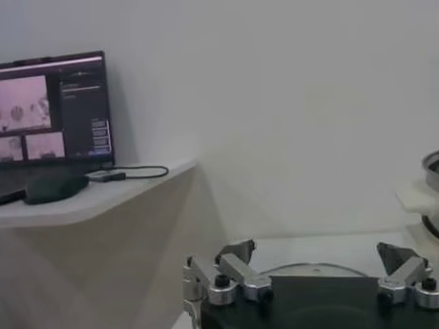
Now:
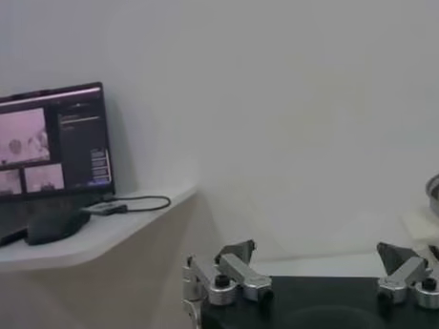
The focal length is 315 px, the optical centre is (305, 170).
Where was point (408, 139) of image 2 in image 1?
[410, 120]
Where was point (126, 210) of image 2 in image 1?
[124, 177]
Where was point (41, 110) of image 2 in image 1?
[43, 77]
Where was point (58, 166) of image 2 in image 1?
[59, 134]
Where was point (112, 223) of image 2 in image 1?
[109, 189]
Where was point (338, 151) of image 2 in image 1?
[338, 129]
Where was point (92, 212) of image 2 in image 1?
[90, 178]
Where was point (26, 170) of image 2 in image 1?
[27, 137]
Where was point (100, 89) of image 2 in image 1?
[102, 58]
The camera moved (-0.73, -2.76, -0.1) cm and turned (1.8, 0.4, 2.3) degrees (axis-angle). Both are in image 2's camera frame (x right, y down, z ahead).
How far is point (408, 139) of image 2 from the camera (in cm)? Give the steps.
Match in image 1: (410, 120)
Lens distortion: small
With the camera's turn undone = (410, 120) rotated by (-1.8, -0.4, -2.3) degrees = (405, 126)
Shift in y = 126 − 139 = -13 px
Pixels from centre = 126 − 170 = -44 px
Depth = (focal length × move down − pixels from centre × move ahead) / shift = (315 × (-2.76) − (-44) × (-0.1)) / (-13) = (-869.4 − 4.4) / (-13) = -873.8 / (-13) = 67.2 cm
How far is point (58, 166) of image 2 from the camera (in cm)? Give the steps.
Match in image 1: (59, 134)
Lens distortion: small
With the camera's turn undone = (59, 134) rotated by (-1.8, -0.4, -2.3) degrees = (55, 154)
Shift in y = 154 − 166 = -12 px
Pixels from centre = 154 − 170 = -16 px
Depth = (focal length × move down − pixels from centre × move ahead) / shift = (315 × (-2.76) − (-16) × (-0.1)) / (-12) = (-869.4 − 1.6) / (-12) = -871 / (-12) = 72.6 cm
